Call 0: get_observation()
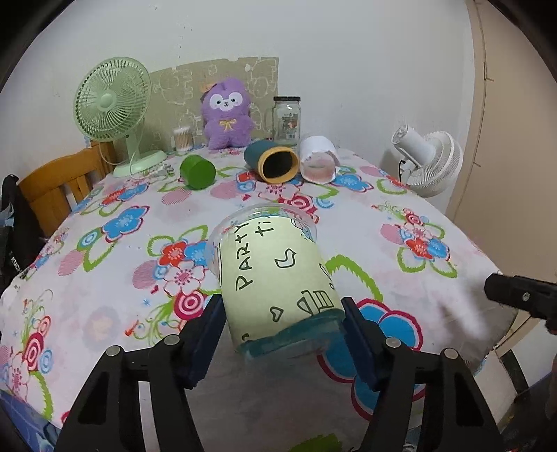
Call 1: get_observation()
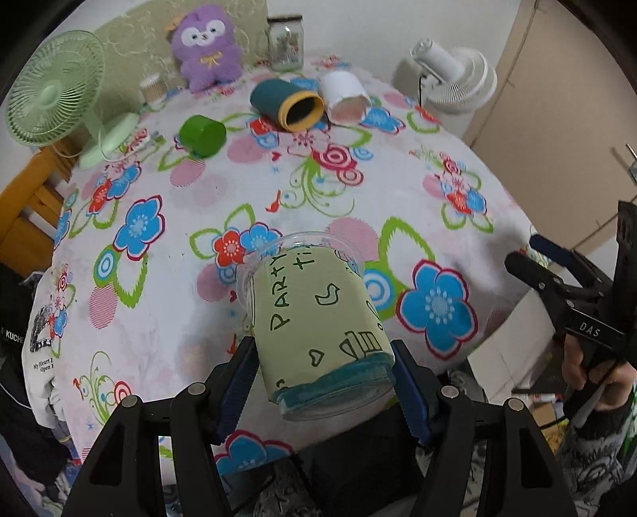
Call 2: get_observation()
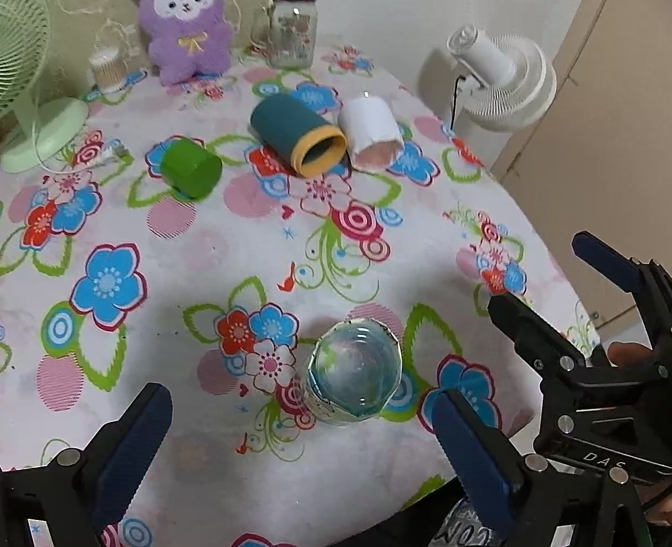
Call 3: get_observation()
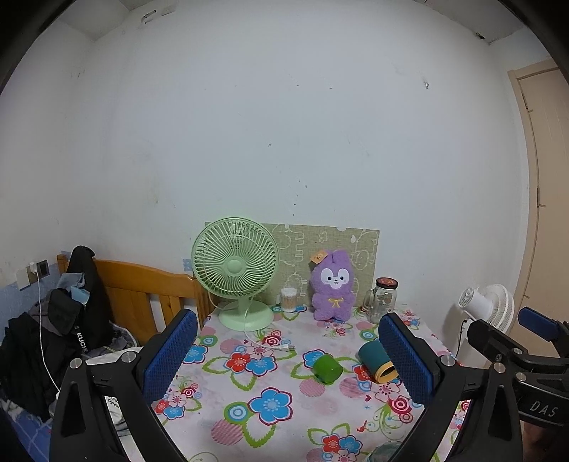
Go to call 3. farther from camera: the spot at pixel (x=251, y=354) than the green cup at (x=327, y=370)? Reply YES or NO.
YES
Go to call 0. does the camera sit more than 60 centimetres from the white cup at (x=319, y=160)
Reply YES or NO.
NO
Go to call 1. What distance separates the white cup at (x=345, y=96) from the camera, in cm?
~24.7 centimetres
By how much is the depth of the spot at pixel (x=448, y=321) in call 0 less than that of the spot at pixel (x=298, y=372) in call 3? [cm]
30.4 centimetres
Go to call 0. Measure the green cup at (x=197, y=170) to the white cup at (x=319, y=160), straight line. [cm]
~19.0 centimetres
